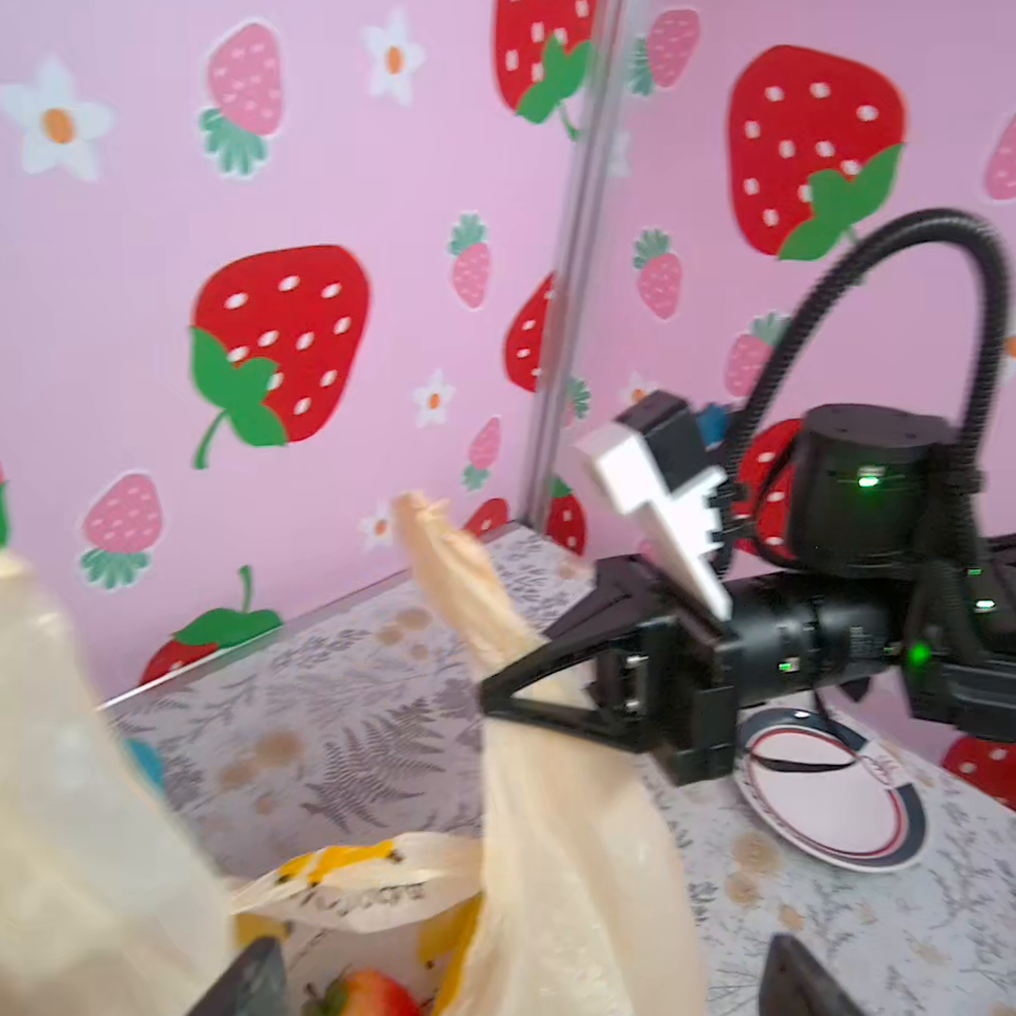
Question: Is the width of the strawberry at <819, 116> over 10 centimetres? (yes/no)
Answer: Yes.

Question: Would the strawberry at <819, 116> have to shift to the right or to the left to be centred horizontally in the shot?
Answer: Left.

